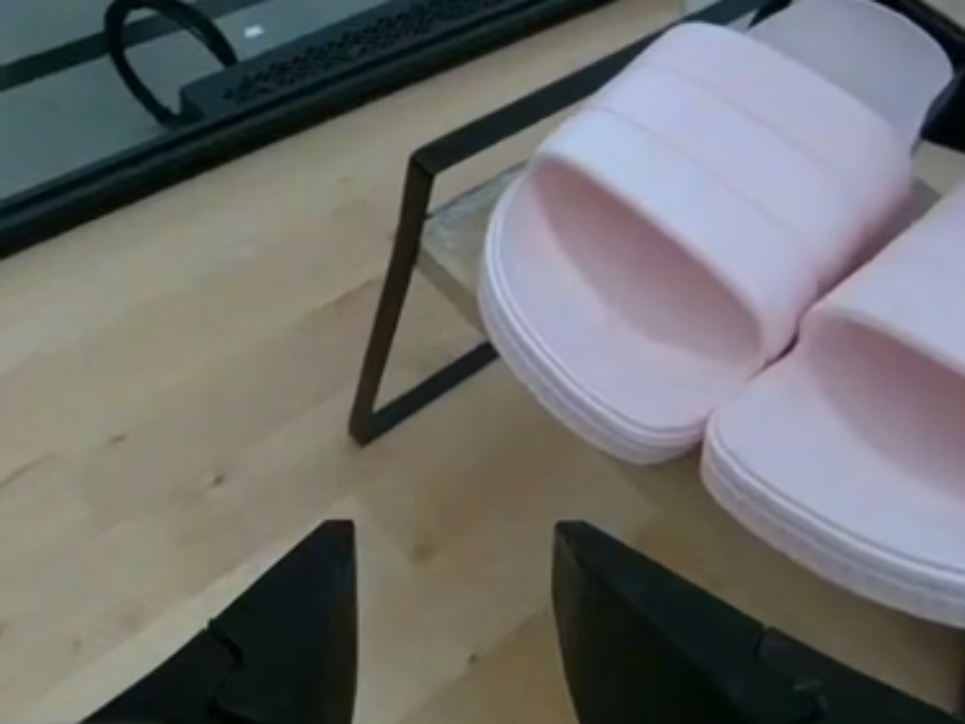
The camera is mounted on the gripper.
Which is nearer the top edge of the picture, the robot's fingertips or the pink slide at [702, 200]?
The pink slide at [702, 200].
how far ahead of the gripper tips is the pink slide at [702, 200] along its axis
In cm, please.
14.7 cm.
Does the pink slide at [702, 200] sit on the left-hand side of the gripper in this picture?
no
